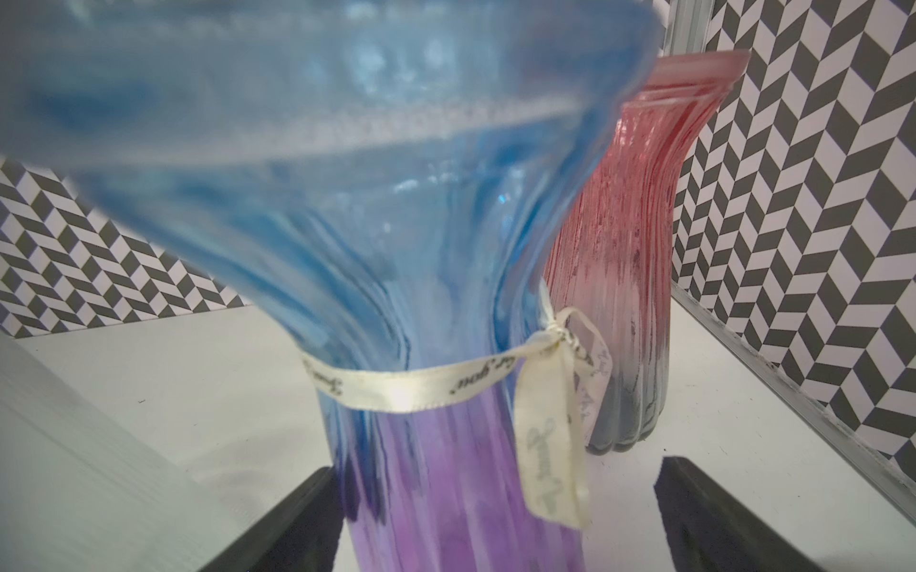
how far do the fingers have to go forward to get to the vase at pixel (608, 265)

97 millimeters

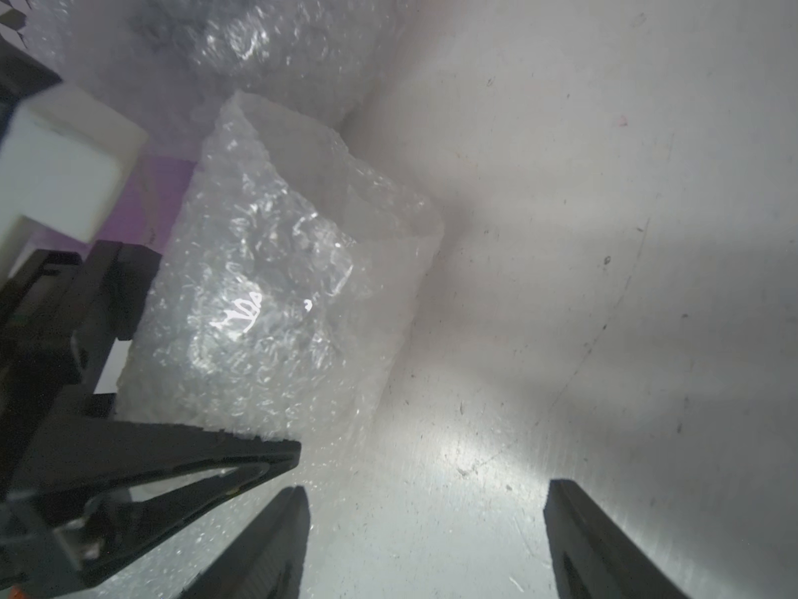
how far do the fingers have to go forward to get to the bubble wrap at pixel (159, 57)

107 millimeters

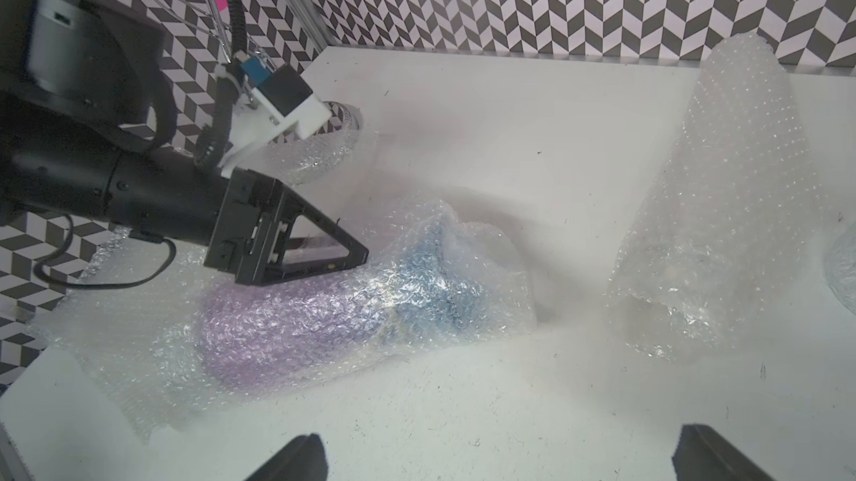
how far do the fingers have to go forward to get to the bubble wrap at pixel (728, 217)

157 millimeters

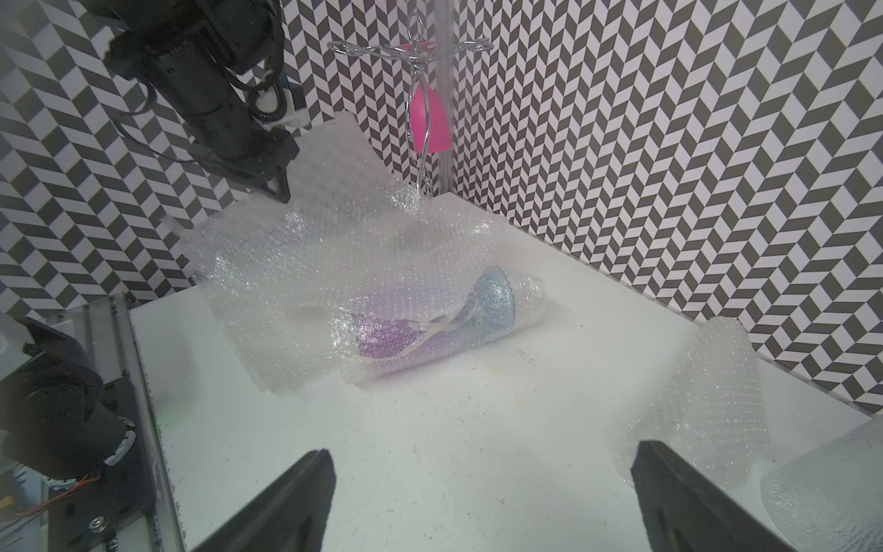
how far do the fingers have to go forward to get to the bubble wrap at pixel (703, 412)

181 millimeters

